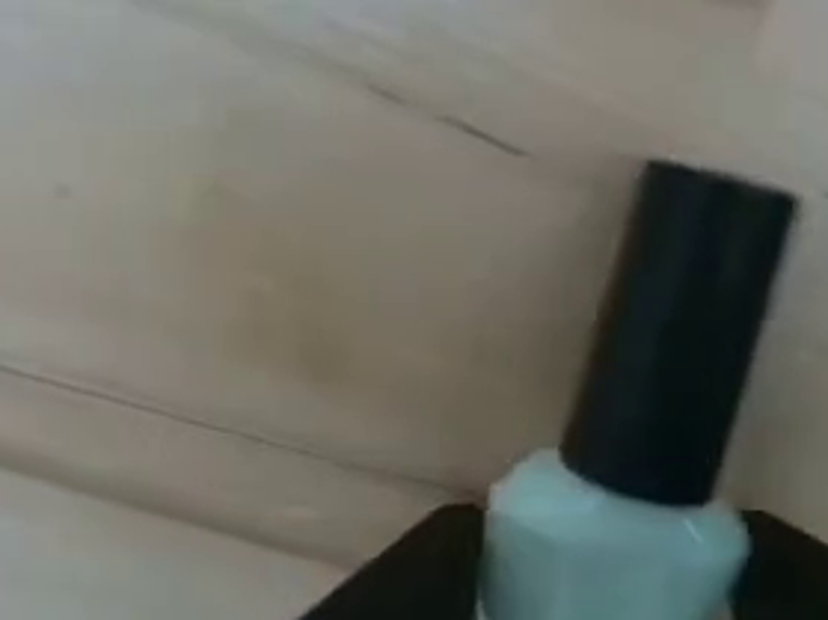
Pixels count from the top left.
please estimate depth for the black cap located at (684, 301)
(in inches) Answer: 3 inches.
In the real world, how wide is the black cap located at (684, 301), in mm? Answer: 13 millimetres.
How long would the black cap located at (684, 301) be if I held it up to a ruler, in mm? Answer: 28 millimetres.
